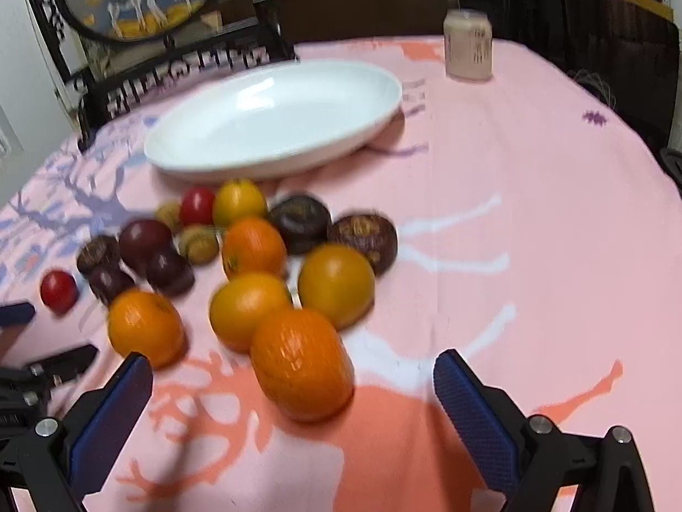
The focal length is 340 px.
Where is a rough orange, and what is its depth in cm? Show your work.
Pixel: (300, 364)
Opposite edges: (259, 384), (343, 346)
Apparent span = √((343 - 259)² + (384 - 346)²) = 92 px
Physical span ≈ 3.3 cm
Distance = focal length × physical span / apparent span = 340 × 3.3 / 92 = 12.2 cm
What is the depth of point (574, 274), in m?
0.142
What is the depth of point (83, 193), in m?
0.342
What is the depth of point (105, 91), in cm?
47.9
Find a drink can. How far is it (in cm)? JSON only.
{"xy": [468, 45], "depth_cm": 31.4}
